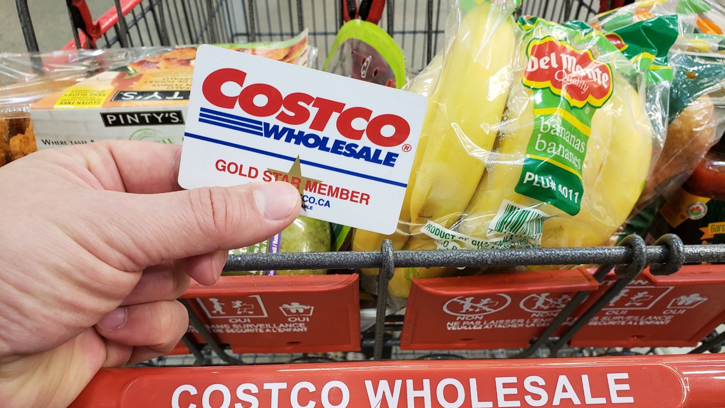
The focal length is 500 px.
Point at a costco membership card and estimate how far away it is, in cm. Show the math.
Position in the image: (302, 136)
Edges: (189, 104), (411, 167)
Span in the image = √((411 - 189)² + (167 - 104)²) = 231 px
True span ≈ 8.5 cm
Distance = focal length · true span / span in the image = 500 · 8.5 / 231 = 18.4 cm
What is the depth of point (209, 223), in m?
0.171
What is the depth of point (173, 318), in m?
0.222
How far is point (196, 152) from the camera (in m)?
0.186
